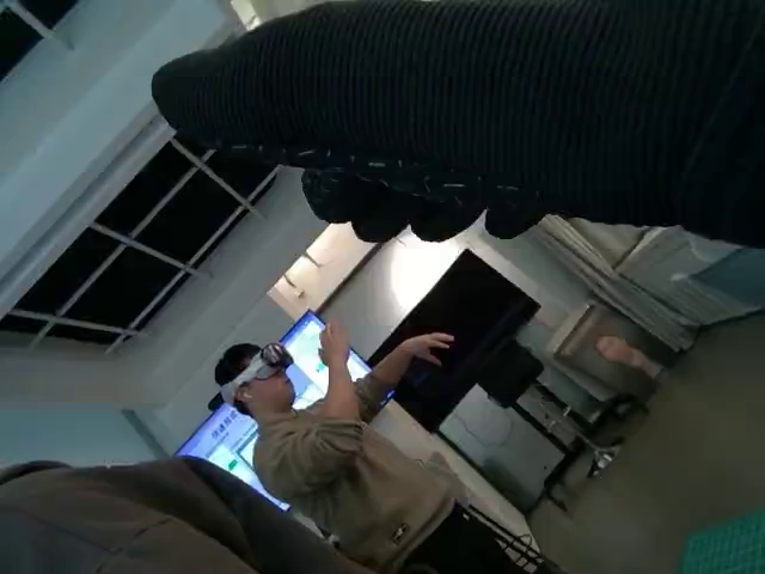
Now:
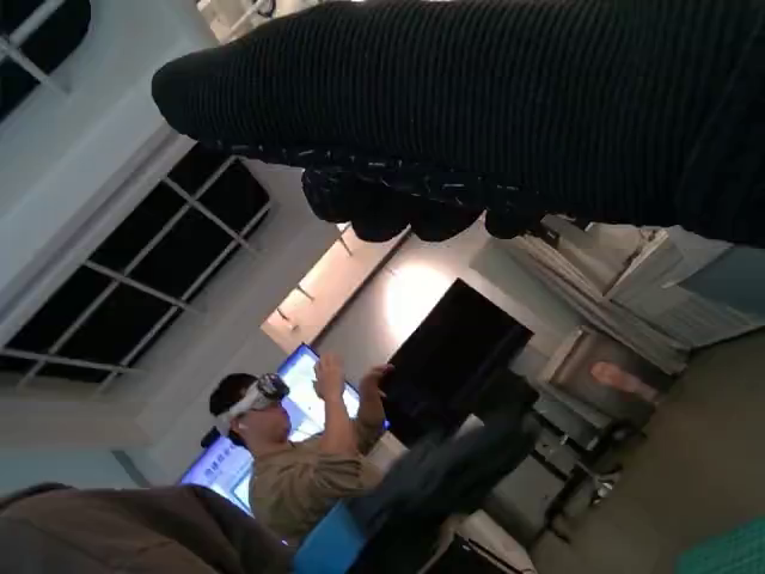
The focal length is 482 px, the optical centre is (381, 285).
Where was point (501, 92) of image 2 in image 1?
on the gripper
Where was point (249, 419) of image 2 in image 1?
[253, 388]
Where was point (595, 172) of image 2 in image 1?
on the gripper
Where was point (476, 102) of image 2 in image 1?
on the gripper
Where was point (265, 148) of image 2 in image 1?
on the gripper
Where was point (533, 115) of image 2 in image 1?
on the gripper
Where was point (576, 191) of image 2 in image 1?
on the gripper
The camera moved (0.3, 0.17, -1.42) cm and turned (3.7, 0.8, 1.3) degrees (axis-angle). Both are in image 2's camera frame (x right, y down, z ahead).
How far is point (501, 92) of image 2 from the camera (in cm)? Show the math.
Same point in image 1: it moves with the camera, so can't triangulate
Depth by eye: about 6.0 cm
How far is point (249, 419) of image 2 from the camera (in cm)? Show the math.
Same point in image 1: (253, 388)
Lens distortion: small
Without the rotation = (253, 388) rotated by (-3.7, -0.8, -1.3) degrees = (246, 425)
Parallax in y = 425 - 419 = 6 px, too small to triangulate
Depth by eye: about 125.0 cm
